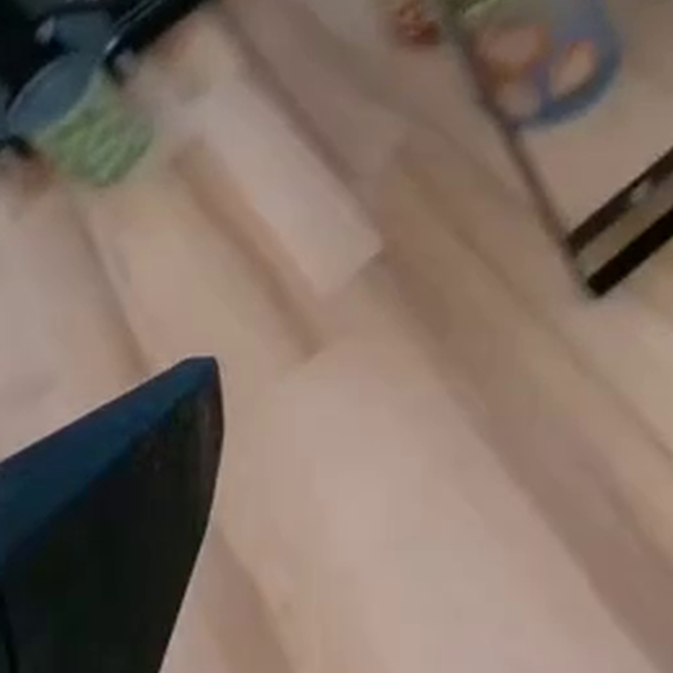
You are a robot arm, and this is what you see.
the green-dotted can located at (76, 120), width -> About 0.081 m across.
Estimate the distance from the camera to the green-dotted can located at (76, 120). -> 0.507 m.
